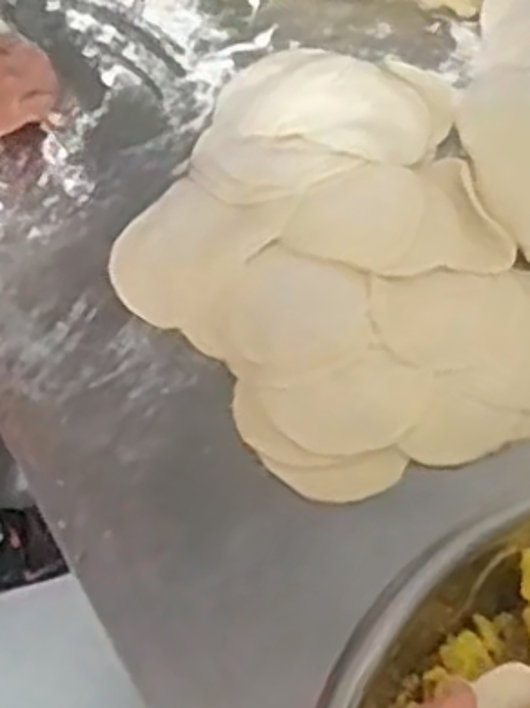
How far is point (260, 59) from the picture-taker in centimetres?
96.1

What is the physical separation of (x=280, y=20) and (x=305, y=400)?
1.322 ft

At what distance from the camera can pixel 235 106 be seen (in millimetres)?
928

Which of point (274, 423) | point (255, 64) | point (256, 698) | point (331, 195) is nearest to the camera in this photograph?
point (256, 698)

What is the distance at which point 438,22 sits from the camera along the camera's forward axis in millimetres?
959

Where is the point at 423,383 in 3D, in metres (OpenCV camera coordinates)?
(0.109, 0.021, 0.755)

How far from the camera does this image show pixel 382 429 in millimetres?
750

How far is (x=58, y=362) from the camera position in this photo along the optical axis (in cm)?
80.7

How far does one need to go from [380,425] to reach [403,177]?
0.211 meters

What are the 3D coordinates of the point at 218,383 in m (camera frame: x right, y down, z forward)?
(-0.032, 0.021, 0.782)

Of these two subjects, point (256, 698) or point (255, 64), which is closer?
point (256, 698)

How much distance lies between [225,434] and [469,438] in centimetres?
16.5

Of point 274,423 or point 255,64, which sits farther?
point 255,64

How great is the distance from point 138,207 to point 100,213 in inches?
1.17

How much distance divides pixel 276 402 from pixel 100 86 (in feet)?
1.150

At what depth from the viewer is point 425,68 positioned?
3.068ft

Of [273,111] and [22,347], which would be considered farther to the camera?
[273,111]

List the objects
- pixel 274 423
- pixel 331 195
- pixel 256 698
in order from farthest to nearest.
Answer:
pixel 331 195 → pixel 274 423 → pixel 256 698

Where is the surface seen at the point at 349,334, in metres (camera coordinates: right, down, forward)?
(0.059, -0.013, 0.769)

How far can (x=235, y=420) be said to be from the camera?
30.07 inches

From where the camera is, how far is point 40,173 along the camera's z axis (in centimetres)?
90.6

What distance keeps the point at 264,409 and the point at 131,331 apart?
12.0 centimetres

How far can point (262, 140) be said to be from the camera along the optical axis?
88.5 cm
